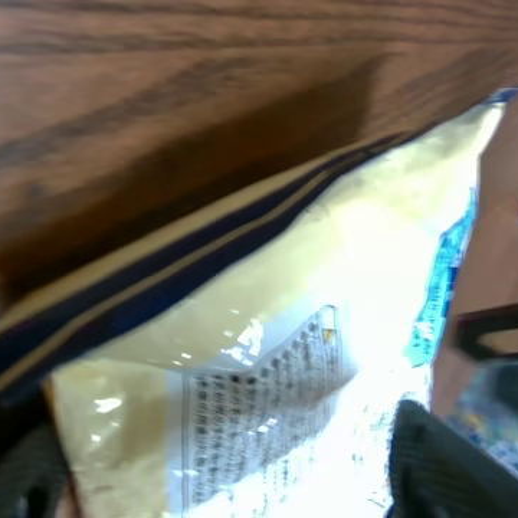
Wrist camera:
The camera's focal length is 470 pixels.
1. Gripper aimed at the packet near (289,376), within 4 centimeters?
Yes
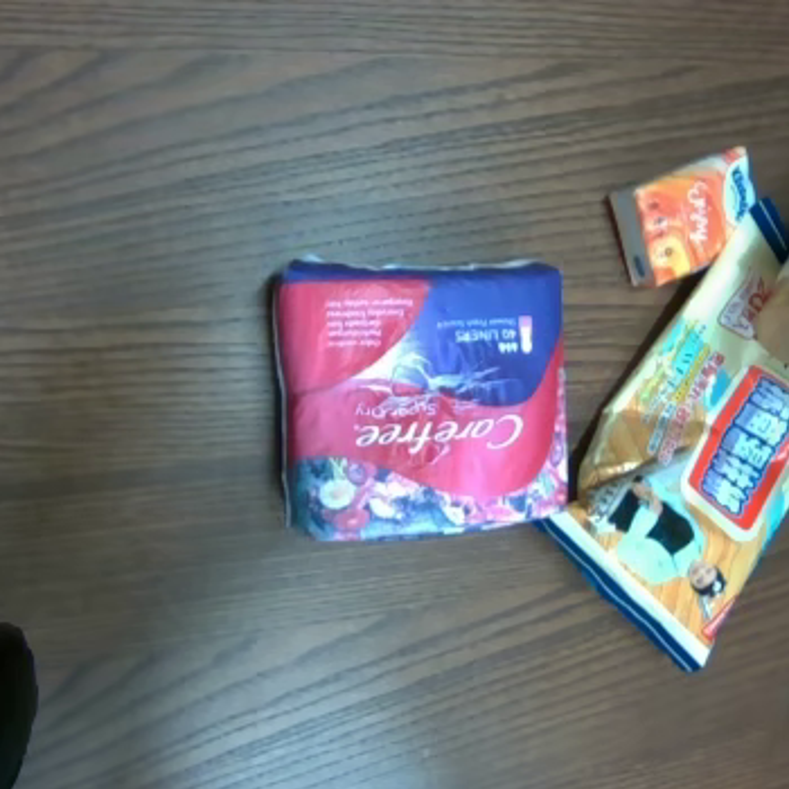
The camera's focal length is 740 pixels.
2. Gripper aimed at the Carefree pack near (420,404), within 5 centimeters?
No
